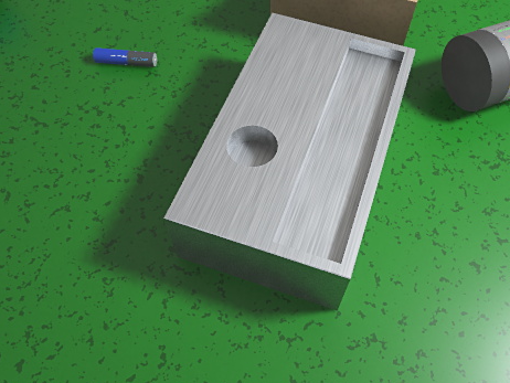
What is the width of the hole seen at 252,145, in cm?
Roughly 2.8cm.

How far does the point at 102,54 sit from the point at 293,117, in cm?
Roughly 16.6cm.

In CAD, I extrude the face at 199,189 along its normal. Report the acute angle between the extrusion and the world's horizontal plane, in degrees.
Roughly 90°.

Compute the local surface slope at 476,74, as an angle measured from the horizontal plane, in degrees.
Roughly 90°.

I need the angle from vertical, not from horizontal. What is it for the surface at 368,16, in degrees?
Roughly 0°.

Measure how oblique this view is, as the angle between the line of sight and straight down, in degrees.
Roughly 31°.

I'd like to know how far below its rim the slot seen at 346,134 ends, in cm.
Roughly 0.8cm.

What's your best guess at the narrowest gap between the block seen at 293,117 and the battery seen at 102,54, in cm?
Roughly 7.8cm.

